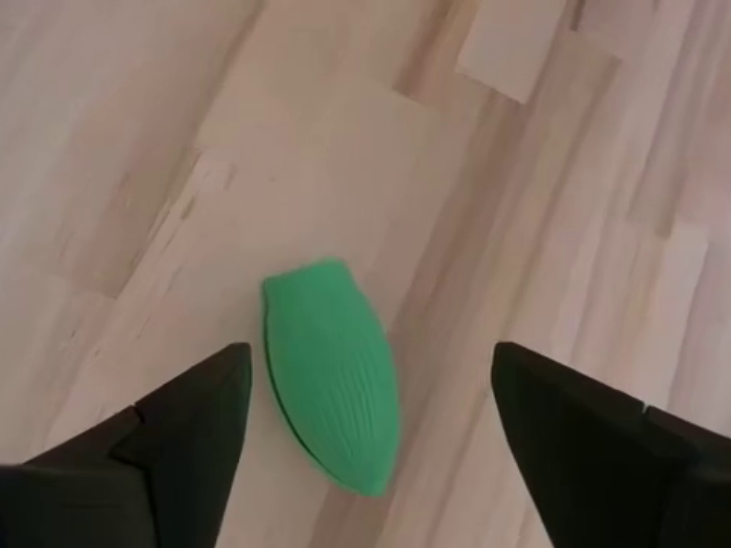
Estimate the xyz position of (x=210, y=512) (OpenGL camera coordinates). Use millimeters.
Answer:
(-26, -39, -79)

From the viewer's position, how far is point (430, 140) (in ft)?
0.771

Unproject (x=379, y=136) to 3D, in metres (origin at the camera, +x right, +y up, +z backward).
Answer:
(0.006, 0.063, -0.229)

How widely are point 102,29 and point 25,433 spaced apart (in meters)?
0.167

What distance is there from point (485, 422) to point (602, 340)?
73 millimetres

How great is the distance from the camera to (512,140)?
0.246 m

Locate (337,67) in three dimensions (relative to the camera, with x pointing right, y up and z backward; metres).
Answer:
(-0.013, 0.095, -0.228)

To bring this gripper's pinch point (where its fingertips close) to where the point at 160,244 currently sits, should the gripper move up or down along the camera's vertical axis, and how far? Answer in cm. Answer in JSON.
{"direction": "up", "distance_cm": 3.2}

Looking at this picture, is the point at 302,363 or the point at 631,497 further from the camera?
the point at 302,363

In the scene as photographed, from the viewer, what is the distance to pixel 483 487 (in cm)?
22.1

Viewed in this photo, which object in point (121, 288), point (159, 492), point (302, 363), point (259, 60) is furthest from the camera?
point (259, 60)

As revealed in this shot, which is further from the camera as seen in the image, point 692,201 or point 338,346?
point 692,201

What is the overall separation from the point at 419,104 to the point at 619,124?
0.109 metres

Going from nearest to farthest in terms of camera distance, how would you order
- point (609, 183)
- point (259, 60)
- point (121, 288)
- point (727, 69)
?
point (121, 288)
point (259, 60)
point (609, 183)
point (727, 69)

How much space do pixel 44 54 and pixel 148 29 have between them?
0.142 ft

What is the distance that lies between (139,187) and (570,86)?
0.215 metres

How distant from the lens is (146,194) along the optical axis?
0.655 ft

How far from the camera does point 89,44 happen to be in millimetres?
201

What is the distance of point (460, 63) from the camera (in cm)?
24.4

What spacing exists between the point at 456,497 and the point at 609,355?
0.101 m

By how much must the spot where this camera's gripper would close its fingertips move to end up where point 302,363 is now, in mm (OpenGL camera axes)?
(-25, -11, -58)

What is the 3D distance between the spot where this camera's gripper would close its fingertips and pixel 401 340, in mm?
111

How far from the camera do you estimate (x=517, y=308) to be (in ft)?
0.774

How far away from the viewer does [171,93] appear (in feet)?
0.679

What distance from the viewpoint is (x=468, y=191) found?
237mm

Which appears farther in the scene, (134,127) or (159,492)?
(134,127)

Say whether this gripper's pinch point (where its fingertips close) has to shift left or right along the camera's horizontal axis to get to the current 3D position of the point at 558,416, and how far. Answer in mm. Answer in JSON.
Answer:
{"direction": "right", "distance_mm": 29}
